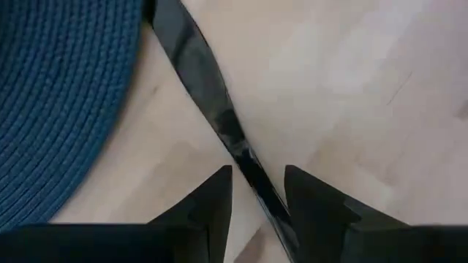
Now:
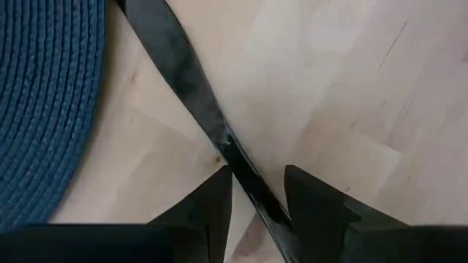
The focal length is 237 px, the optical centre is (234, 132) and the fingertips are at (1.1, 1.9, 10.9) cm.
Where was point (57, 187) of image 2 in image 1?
[66, 186]
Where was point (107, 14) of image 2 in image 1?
[141, 31]
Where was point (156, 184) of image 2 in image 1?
[164, 192]
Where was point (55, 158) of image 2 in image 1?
[67, 157]
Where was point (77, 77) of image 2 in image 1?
[101, 83]
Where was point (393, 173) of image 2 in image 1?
[384, 205]
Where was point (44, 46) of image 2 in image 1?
[71, 49]
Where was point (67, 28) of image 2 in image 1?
[98, 35]
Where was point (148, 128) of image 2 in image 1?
[164, 140]
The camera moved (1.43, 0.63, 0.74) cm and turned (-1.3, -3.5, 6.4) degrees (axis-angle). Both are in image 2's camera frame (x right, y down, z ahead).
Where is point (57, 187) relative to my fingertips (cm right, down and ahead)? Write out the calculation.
In image 1: (66, 186)
Lens distortion: small
Corrected for the turn = (66, 186) rotated by (1.3, 3.5, -6.4) degrees = (94, 195)
Parallax in x = 94 - 57 = 37 px
Pixels from centre = 94 - 234 = -140 px
Depth = (focal length * move right - pixels from centre * move ahead) / parallax = (237 * 1.43 - (-140) * 0.74) / 37 = (338.91 - (-103.6)) / 37 = 442.51 / 37 = 12.0 cm
Right of the camera = (x - centre x) * depth / focal length = (57 - 234) * 12.0 / 237 = -9.0 cm
Down from the camera = (y - centre y) * depth / focal length = (187 - 132) * 12.0 / 237 = 2.8 cm
Offset = (right, down, depth) - fingertips = (-9.0, 2.8, 12.0) - (1.1, 1.9, 10.9) = (-10.1, 0.9, 1.1) cm
Between the fingers? no
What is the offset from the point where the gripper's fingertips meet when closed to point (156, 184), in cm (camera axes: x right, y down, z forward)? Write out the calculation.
In image 1: (164, 192)
Lens distortion: small
Corrected for the turn = (164, 192) rotated by (1.3, 3.5, -6.4) degrees = (186, 192)
Parallax in x = 186 - 156 = 30 px
Pixels from centre = 186 - 234 = -48 px
Depth = (focal length * move right - pixels from centre * move ahead) / parallax = (237 * 1.43 - (-48) * 0.74) / 30 = (338.91 - (-35.52)) / 30 = 374.43 / 30 = 12.5 cm
Right of the camera = (x - centre x) * depth / focal length = (156 - 234) * 12.5 / 237 = -4.1 cm
Down from the camera = (y - centre y) * depth / focal length = (184 - 132) * 12.5 / 237 = 2.7 cm
Offset = (right, down, depth) - fingertips = (-4.1, 2.7, 12.5) - (1.1, 1.9, 10.9) = (-5.2, 0.8, 1.6) cm
Between the fingers? no
